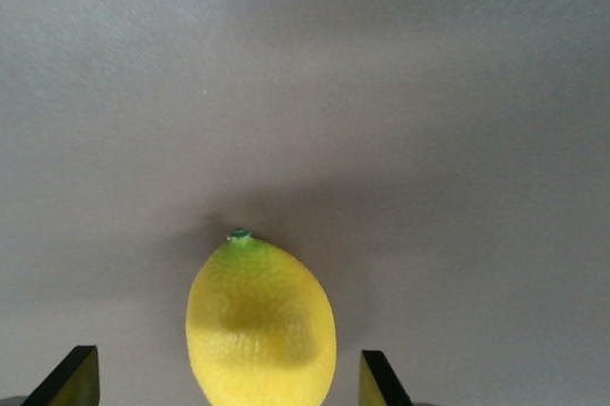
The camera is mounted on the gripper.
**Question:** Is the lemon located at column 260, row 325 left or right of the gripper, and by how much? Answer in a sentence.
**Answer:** The arm's lateral step to align the jaws with the lemon located at column 260, row 325 is 11 mm to the right.

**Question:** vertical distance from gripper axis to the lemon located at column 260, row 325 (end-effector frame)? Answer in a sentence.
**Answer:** In the end effector frame, the vertical misalignment between the approach axis and the lemon located at column 260, row 325 is 15 mm up.

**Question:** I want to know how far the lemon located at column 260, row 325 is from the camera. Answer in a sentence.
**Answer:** The lemon located at column 260, row 325 sits 170 mm from the camera.

